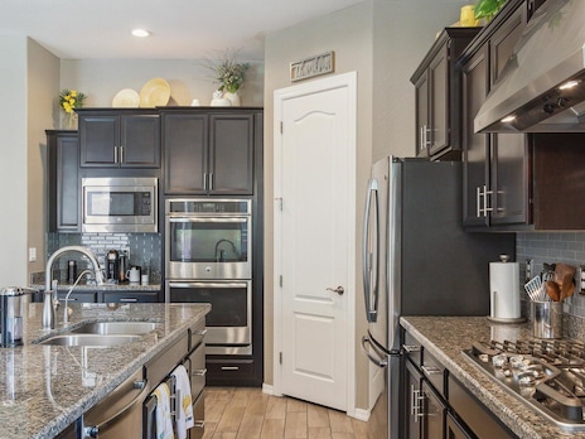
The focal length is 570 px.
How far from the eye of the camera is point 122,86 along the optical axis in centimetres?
557

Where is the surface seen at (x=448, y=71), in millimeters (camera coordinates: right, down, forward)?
(819, -779, 2984)

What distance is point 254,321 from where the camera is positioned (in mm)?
4872

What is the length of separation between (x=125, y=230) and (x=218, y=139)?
1.15 metres

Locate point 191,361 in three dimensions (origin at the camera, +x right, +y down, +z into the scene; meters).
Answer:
(-0.53, 0.74, 2.95)

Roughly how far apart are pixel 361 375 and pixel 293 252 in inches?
43.2

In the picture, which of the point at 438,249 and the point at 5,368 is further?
the point at 438,249

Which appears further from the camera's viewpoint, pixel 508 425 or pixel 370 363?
pixel 370 363

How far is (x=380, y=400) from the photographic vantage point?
10.3 ft

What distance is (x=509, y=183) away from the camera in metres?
2.37

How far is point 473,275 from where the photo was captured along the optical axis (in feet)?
9.89

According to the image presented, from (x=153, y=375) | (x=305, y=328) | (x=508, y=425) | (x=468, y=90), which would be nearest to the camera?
(x=508, y=425)

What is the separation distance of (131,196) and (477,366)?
3818 mm

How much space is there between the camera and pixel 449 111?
3.00 metres

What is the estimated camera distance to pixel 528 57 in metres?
1.72

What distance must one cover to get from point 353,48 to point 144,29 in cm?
180

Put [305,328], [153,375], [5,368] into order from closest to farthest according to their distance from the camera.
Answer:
1. [5,368]
2. [153,375]
3. [305,328]

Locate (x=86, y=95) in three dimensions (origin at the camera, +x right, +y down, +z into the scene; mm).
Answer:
(-2003, -1207, 5588)

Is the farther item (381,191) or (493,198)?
(381,191)

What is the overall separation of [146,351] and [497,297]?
173 cm

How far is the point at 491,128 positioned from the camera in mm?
2125

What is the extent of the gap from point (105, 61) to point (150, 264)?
6.63 ft

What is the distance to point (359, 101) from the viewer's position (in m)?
4.09
